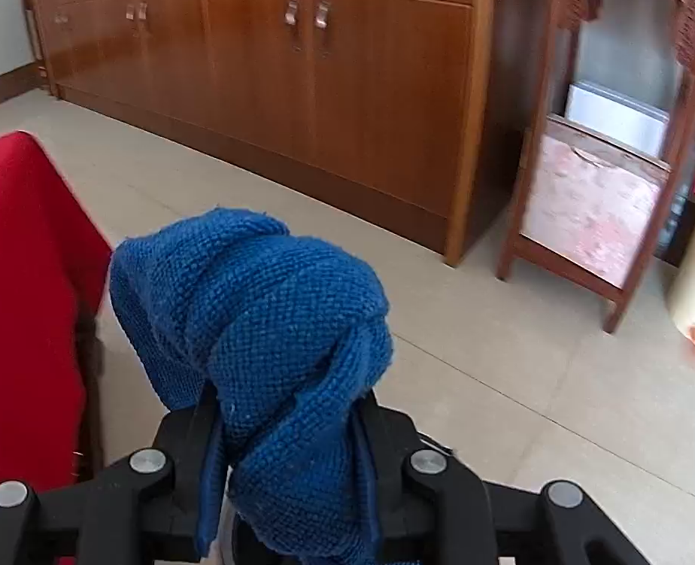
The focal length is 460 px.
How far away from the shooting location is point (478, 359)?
32.75 inches

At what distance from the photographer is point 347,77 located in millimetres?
931

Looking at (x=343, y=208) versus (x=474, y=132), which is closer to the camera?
(x=474, y=132)

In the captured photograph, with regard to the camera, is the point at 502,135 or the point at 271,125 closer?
the point at 502,135

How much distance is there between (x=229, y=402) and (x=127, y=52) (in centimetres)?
172.9

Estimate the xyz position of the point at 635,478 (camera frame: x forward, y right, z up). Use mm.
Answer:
(623, 500, -335)

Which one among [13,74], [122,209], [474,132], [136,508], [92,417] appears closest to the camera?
[136,508]

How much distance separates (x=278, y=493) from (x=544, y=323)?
36.19 inches

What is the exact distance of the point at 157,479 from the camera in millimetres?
69

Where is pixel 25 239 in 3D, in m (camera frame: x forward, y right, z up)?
(0.439, -0.371, 0.045)

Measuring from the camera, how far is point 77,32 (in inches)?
60.61

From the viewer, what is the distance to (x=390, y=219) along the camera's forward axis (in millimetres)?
1093

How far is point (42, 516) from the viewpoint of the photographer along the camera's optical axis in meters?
0.059

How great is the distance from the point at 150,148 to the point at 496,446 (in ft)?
4.707

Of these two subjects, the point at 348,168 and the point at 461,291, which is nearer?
the point at 461,291

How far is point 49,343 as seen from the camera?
0.449 m

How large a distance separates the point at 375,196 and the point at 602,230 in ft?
1.730

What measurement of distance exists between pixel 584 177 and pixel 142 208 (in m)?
1.104

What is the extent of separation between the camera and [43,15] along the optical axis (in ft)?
5.482

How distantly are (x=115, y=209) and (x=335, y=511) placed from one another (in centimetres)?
130.7

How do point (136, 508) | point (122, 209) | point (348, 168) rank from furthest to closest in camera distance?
point (122, 209) → point (348, 168) → point (136, 508)

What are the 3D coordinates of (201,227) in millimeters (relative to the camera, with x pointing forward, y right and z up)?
(99, -32, 12)

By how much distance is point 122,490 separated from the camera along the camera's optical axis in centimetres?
6.5
